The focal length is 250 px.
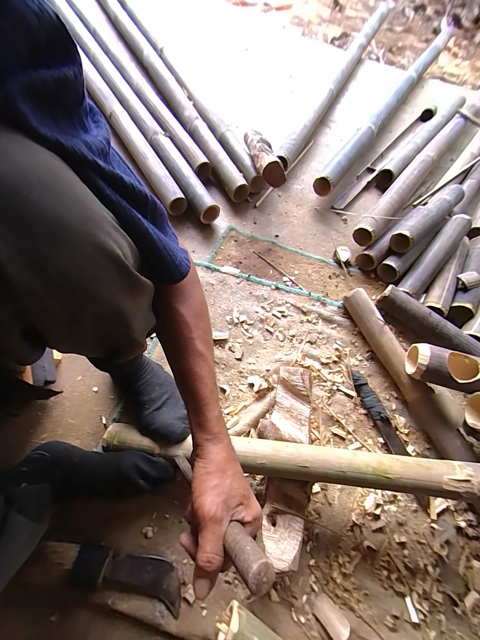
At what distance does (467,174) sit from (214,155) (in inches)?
30.30

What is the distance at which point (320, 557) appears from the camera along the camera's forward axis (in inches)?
16.67

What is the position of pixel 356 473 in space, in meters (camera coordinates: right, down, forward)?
(0.183, 0.240, 0.385)

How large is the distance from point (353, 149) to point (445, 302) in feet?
1.71

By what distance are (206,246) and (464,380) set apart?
623 millimetres

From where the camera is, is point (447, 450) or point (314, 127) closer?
point (447, 450)

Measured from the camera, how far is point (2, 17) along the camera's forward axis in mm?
108

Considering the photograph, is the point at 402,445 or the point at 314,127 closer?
the point at 402,445

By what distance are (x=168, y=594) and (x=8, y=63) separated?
2.028ft

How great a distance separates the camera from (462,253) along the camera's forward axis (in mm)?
619

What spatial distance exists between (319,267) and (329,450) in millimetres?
440

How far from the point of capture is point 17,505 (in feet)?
0.99

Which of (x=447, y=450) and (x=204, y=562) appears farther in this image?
(x=447, y=450)

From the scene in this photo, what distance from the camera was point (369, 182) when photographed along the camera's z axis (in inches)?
30.50

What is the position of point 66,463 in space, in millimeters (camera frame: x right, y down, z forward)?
(-273, 227, 397)

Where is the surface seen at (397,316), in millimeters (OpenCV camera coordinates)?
(374, -8, 584)

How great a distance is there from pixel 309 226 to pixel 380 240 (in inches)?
7.47

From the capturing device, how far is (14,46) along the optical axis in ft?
0.37

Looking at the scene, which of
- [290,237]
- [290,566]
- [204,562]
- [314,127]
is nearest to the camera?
[204,562]

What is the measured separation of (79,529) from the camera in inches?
16.23

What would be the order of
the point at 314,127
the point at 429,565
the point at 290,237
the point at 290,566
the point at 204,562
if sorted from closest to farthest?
1. the point at 204,562
2. the point at 290,566
3. the point at 429,565
4. the point at 290,237
5. the point at 314,127

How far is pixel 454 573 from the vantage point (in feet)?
1.37

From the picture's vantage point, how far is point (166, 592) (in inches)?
15.56
